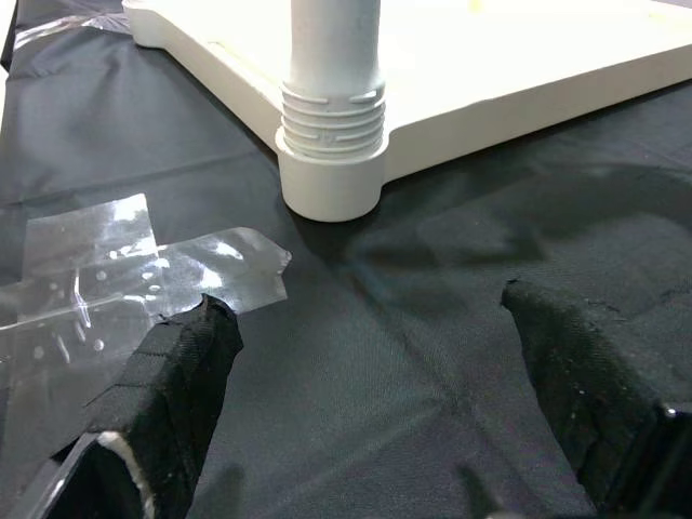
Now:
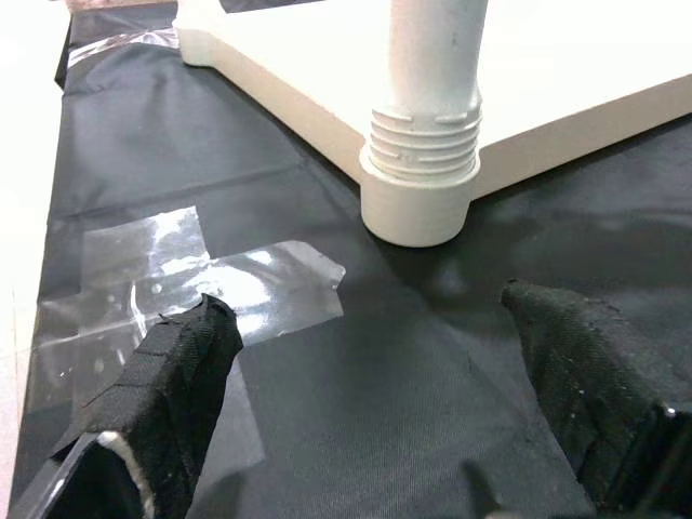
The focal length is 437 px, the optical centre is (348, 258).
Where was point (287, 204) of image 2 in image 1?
[237, 191]
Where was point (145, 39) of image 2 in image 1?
[97, 23]
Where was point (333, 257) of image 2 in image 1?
[278, 243]
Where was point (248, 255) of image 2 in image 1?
[196, 242]
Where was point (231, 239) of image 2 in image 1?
[179, 226]
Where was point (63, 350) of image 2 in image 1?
[2, 338]
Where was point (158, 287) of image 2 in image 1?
[103, 274]
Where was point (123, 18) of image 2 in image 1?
[74, 0]
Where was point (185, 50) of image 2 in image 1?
[136, 30]
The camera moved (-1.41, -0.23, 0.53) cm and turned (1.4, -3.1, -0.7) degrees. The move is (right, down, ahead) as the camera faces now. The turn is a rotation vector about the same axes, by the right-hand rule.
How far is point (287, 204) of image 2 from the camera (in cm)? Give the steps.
Same point in image 1: (237, 191)
Lens distortion: small
Corrected for the turn = (237, 191) rotated by (-1.4, 3.1, 0.7) degrees = (263, 201)
Parallax in x = 263 − 287 = -24 px
Pixels from centre = 263 − 348 = -85 px
Depth = (focal length × move right − pixels from centre × move ahead) / parallax = (437 × (-1.41) − (-85) × 0.53) / (-24) = (-616.17 − (-45.05)) / (-24) = -571.12 / (-24) = 23.8 cm
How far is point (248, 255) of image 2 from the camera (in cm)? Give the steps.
Same point in image 1: (196, 242)
Lens distortion: small
Corrected for the turn = (196, 242) rotated by (-1.4, 3.1, 0.7) degrees = (222, 251)
Parallax in x = 222 − 248 = -26 px
Pixels from centre = 222 − 348 = -126 px
Depth = (focal length × move right − pixels from centre × move ahead) / parallax = (437 × (-1.41) − (-126) × 0.53) / (-26) = (-616.17 − (-66.78)) / (-26) = -549.39 / (-26) = 21.1 cm
